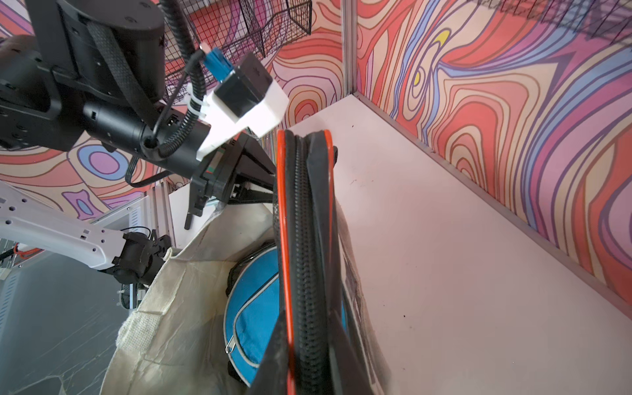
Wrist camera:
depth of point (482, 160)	51 centimeters
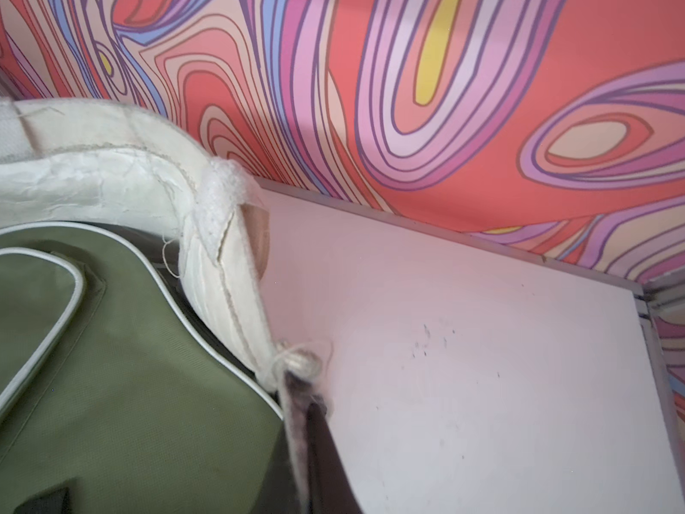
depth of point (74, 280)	17 centimeters
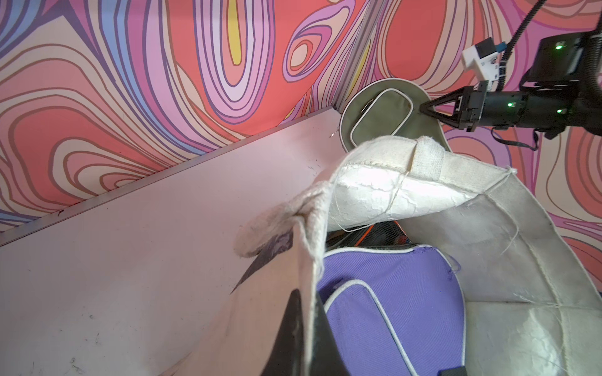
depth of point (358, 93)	43 centimeters
